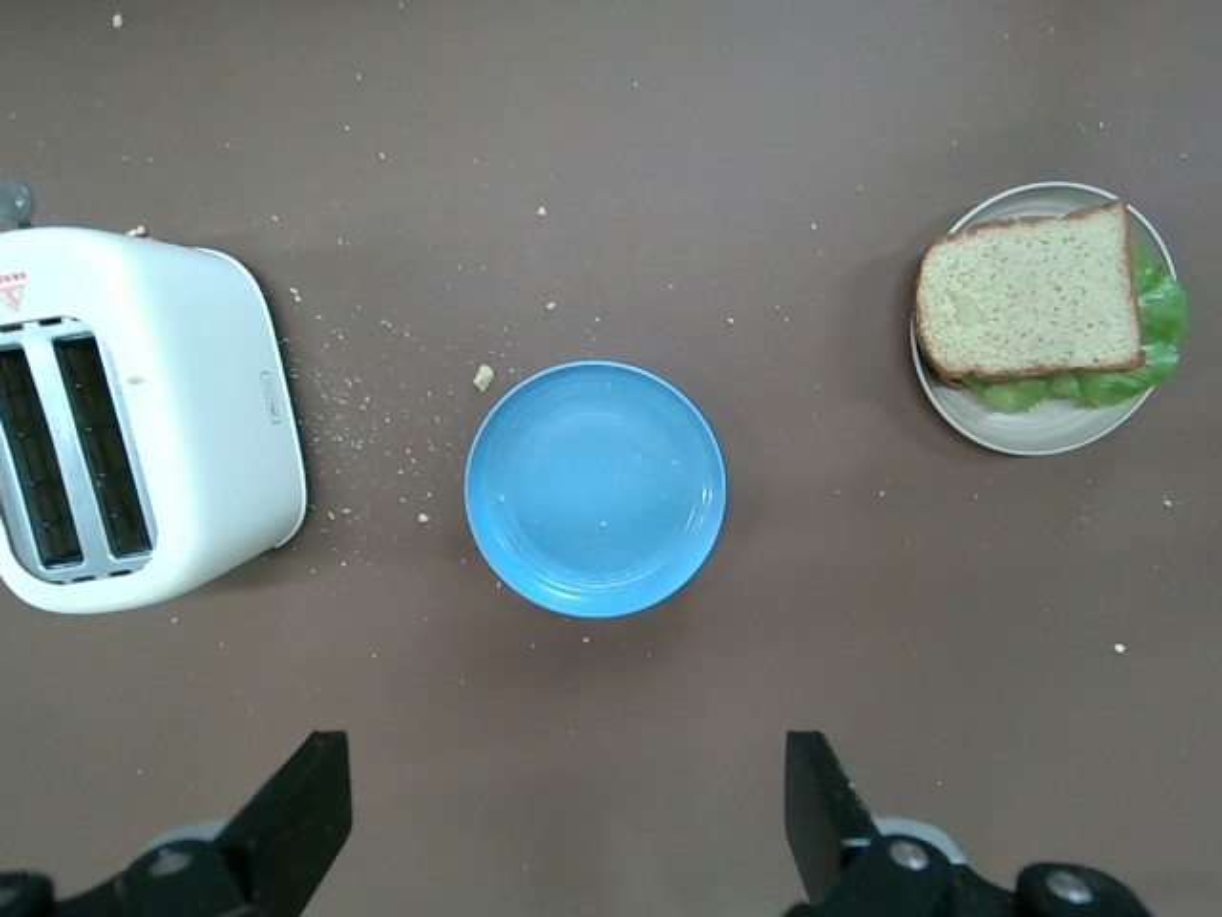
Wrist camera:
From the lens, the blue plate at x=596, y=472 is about 57.4 cm away.
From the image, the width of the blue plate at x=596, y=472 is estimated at 19.5 cm.
